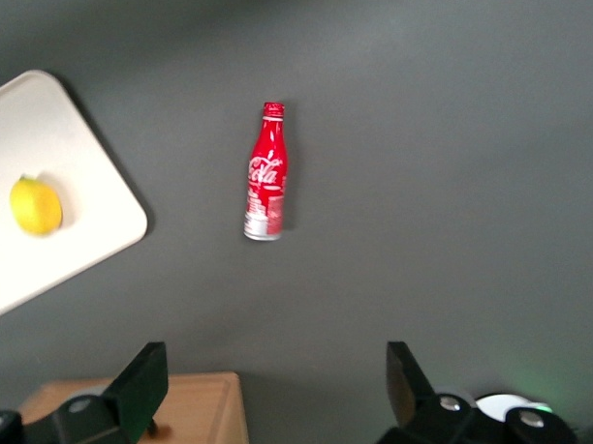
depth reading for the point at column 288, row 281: 0.560 m
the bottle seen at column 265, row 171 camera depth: 0.483 m
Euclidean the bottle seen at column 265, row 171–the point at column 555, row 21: 0.418 m
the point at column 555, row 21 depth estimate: 0.473 m
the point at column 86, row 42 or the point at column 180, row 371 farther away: The point at column 180, row 371
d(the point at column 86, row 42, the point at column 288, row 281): 0.419 m
